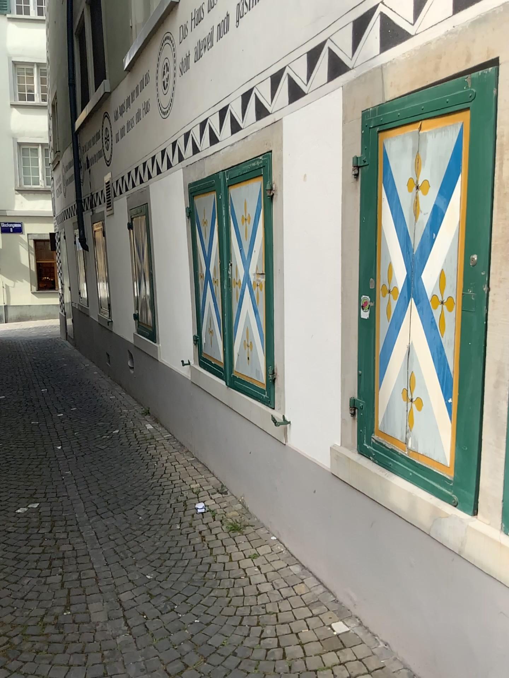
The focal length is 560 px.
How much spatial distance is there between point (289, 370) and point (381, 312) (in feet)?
3.22

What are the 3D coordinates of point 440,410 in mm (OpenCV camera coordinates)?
(712, 301, 2150)

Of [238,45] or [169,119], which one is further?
[169,119]

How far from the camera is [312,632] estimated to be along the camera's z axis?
254 cm

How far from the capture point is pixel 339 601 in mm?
2787

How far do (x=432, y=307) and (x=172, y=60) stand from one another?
3.87 metres

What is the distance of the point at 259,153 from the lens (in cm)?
336

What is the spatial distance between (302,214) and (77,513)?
2.57 meters

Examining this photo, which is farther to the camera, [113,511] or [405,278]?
[113,511]

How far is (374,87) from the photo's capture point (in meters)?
2.37

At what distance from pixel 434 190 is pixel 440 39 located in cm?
52

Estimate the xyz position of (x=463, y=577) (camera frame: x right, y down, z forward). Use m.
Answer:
(0.76, 0.89, 2.03)

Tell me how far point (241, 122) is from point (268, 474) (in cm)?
225

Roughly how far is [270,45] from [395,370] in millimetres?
1976

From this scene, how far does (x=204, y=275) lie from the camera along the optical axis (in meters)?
4.41

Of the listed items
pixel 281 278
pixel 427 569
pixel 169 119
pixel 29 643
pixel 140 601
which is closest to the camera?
pixel 427 569

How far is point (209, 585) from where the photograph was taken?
3.00 meters

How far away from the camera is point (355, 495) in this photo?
8.81 ft

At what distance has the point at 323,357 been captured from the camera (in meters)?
2.89

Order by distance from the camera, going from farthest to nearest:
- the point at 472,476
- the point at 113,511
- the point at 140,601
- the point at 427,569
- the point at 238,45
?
the point at 113,511 > the point at 238,45 > the point at 140,601 > the point at 427,569 > the point at 472,476

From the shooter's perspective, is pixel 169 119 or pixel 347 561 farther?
pixel 169 119

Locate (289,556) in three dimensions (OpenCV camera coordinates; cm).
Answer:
(20, 129, 324)

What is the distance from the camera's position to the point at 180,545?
3416 mm
